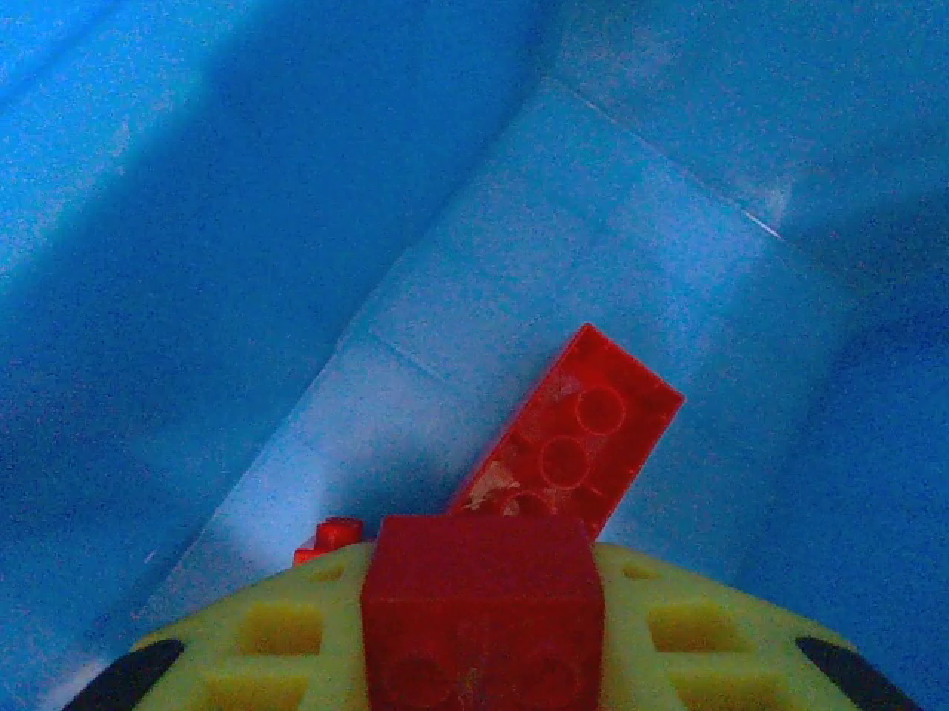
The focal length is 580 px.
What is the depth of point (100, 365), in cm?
6.5
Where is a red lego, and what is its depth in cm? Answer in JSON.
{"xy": [574, 448], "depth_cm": 13.8}
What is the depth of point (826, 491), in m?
0.148
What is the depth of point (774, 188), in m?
0.169
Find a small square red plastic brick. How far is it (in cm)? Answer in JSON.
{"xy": [482, 606], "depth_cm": 7.1}
